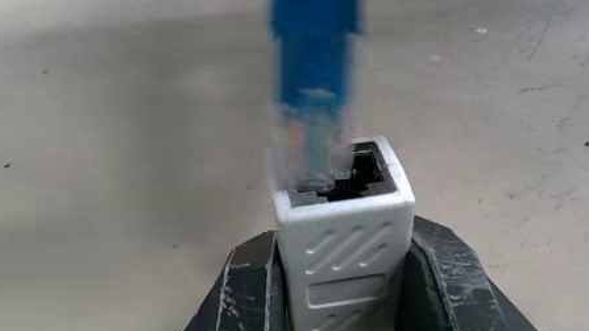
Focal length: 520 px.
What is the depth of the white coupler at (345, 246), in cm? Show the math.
Real size ≈ 2.0 cm
Opposite edges: (281, 256), (410, 238)
Size in the image = √((410 - 281)² + (256 - 238)²) = 130 px
Depth = focal length · real size / size in the image = 520 · 2.0 / 130 = 8.0 cm
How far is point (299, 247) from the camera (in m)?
0.078
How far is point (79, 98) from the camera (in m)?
0.148
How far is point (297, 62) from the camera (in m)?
0.071
